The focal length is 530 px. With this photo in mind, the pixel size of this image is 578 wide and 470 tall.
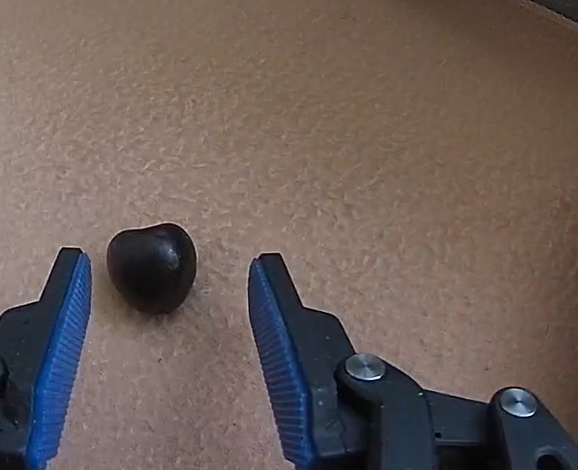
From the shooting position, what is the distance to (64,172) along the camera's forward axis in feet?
0.509

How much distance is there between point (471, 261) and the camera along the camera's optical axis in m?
0.152

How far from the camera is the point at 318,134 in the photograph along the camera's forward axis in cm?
16.8

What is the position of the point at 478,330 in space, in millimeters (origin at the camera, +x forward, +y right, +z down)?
(144, 55, 29)

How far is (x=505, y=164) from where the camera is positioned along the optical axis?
0.167 metres

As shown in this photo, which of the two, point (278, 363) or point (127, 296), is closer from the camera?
point (278, 363)

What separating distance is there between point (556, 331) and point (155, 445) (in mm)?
117

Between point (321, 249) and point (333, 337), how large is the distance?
0.180 ft

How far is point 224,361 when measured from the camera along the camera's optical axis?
0.136 metres

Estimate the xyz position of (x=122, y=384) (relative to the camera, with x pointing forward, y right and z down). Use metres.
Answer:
(0.130, -0.041, 0.040)

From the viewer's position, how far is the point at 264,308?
0.111 metres

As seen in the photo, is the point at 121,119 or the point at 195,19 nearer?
the point at 121,119

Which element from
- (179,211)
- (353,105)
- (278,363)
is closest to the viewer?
(278,363)

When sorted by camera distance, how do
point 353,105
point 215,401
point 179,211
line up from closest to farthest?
point 215,401 < point 179,211 < point 353,105

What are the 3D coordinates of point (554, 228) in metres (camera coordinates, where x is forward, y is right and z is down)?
(0.158, 0.087, 0.002)

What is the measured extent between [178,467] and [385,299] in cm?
7.0

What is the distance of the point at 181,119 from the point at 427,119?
83 millimetres

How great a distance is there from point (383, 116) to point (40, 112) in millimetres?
118

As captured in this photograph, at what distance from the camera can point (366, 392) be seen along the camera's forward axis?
82 mm

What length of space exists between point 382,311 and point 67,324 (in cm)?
8.6

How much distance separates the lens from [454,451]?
78 millimetres

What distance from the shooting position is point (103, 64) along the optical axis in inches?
6.85

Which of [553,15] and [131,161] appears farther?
[553,15]
